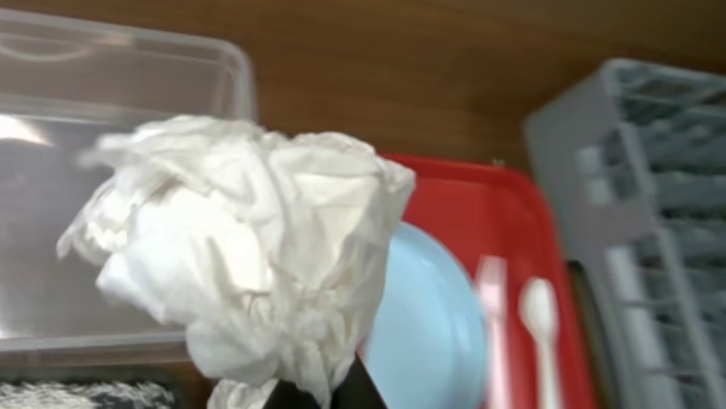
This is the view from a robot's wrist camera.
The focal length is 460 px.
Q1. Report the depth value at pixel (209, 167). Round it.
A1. 8 centimeters

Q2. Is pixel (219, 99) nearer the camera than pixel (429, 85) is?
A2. yes

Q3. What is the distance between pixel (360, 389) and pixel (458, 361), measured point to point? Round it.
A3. 32 centimeters

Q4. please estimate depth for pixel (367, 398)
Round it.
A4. 7 centimeters

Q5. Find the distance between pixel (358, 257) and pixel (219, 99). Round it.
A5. 27 centimeters

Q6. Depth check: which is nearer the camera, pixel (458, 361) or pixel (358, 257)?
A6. pixel (358, 257)

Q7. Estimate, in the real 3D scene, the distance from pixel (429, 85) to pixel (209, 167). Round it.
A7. 42 centimeters

